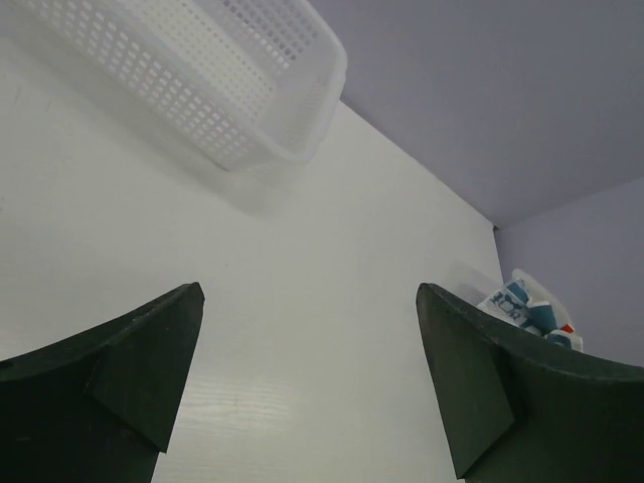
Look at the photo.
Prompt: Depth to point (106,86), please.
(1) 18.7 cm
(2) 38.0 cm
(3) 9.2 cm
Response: (2) 38.0 cm

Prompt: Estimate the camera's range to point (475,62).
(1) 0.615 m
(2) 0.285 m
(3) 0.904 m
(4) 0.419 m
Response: (1) 0.615 m

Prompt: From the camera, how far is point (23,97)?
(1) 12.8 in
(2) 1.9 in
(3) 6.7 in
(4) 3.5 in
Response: (1) 12.8 in

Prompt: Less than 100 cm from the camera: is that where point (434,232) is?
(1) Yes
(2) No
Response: (1) Yes

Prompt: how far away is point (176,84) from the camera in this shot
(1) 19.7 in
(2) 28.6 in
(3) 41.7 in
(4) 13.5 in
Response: (4) 13.5 in

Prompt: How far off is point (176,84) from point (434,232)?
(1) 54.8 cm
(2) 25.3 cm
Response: (1) 54.8 cm

